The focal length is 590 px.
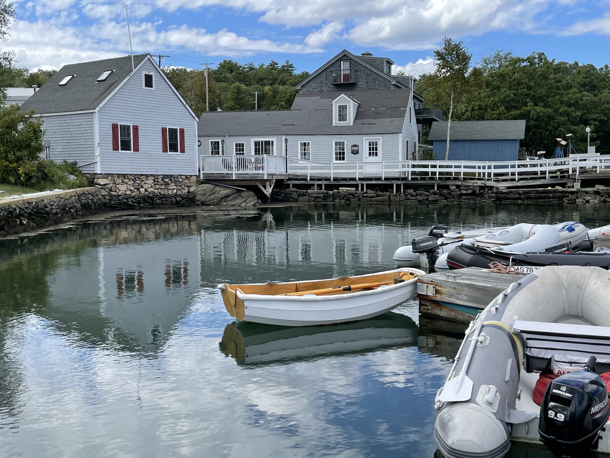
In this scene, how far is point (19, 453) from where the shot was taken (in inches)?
189

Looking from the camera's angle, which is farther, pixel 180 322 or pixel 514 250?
pixel 514 250

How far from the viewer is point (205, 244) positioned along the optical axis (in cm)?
1634

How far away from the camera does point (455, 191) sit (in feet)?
103

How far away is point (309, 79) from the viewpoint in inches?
1641

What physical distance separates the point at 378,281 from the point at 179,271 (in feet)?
16.5

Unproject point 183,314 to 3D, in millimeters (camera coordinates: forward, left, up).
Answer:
(8969, 1858, -1315)

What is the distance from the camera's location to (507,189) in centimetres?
3147

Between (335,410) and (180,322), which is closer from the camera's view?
(335,410)

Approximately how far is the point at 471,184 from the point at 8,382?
1101 inches

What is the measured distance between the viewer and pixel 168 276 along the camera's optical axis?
11.8 m

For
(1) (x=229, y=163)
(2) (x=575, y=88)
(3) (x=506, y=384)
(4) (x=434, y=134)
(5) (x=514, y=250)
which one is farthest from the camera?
(2) (x=575, y=88)

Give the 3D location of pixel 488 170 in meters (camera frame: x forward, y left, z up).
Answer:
(31.08, -9.74, 3.08)

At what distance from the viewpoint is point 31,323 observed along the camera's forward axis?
8500 mm

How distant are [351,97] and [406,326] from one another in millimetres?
28675

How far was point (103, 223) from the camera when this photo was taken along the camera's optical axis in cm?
2097

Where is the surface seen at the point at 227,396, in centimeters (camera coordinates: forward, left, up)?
(593, 79, -169)

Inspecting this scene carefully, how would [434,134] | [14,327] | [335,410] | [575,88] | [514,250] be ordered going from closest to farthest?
[335,410] < [14,327] < [514,250] < [434,134] < [575,88]

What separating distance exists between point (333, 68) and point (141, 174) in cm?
1984

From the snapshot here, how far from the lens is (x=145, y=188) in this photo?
26.8 m

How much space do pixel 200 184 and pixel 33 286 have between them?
64.4ft

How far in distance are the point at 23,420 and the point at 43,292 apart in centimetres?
554

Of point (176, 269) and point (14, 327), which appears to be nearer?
point (14, 327)
